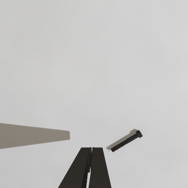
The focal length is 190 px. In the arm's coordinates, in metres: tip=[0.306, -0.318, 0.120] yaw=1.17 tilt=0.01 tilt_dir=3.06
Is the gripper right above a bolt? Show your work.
Bolt: pixel (127, 141)
Where the gripper would land: (94, 135)
Offset right in the image ~ 0.030 m
Offset up in the image ~ -0.004 m
Image right, in the arm's axes = (cos(yaw), sin(yaw)) = (cos(1.17), sin(1.17)) = (0.390, 0.921)
Image up, in the arm's axes = (-sin(yaw), cos(yaw)) = (-0.921, 0.390)
Move = offset right * image right + offset up * image up = 0.030 * (0.390, 0.921) + (-0.004) * (-0.921, 0.390) = (0.015, 0.026) m
Goal = tip + move = (0.306, -0.318) + (0.015, 0.026) = (0.321, -0.292) m
Distance to move = sqrt(0.015**2 + 0.026**2) = 0.030 m
Lined up (within 0.02 m)? 0.030 >= 0.02, so no
